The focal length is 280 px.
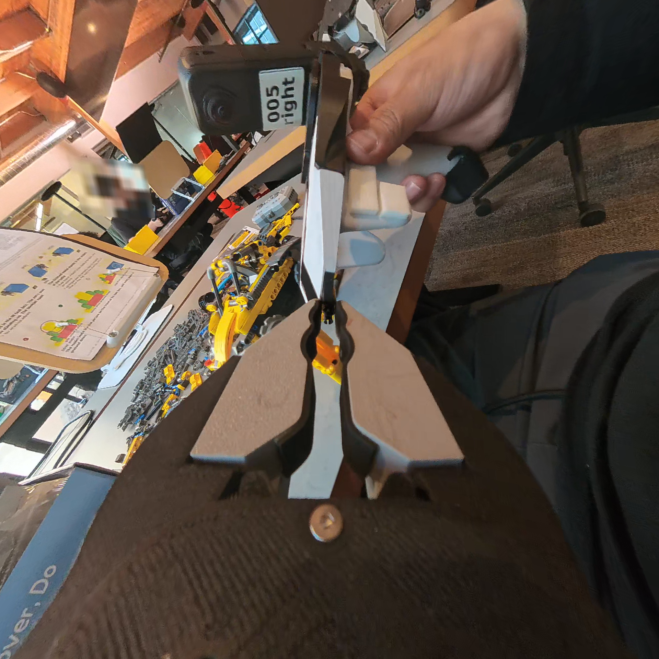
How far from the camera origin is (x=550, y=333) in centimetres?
23.3

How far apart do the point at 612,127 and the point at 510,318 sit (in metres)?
1.399

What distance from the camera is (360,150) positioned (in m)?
0.150

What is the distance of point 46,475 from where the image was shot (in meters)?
0.328

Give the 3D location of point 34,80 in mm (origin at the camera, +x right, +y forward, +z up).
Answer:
(-5029, 4719, 4250)

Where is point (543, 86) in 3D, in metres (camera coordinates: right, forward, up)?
(0.129, 0.166, 0.146)

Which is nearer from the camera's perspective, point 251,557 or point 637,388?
point 251,557

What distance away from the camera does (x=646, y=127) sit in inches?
37.94

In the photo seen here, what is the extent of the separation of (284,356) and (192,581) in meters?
0.060

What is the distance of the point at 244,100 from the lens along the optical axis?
7.30 inches

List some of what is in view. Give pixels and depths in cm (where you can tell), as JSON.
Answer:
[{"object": "clipboard", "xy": [71, 296], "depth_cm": 54.8}, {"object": "tiny black pin", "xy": [327, 314], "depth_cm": 14.4}, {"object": "yellow vehicle model", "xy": [250, 285]}]

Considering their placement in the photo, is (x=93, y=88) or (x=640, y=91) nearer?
(x=640, y=91)

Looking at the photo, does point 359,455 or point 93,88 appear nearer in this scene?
point 359,455

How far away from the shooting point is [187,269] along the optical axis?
2454 mm

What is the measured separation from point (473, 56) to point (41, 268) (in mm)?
775

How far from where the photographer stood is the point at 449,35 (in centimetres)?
15.9

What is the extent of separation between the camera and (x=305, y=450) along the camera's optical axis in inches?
3.04

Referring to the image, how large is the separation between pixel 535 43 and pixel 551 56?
0.040 ft
